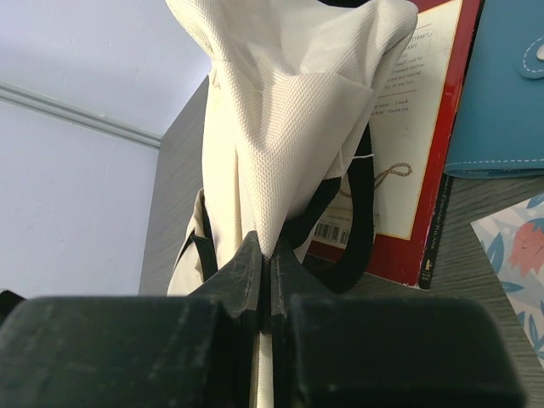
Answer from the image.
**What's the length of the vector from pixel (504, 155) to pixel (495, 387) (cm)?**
My estimate is 16 centimeters.

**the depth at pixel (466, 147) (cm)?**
I'd say 17 centimeters.

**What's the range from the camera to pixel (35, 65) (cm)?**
66 centimeters from the camera.

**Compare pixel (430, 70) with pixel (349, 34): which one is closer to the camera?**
Pixel (349, 34) is the nearer one.

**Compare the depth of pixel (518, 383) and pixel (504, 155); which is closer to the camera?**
Pixel (518, 383) sits closer.

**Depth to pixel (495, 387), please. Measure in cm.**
Maybe 3 centimeters.

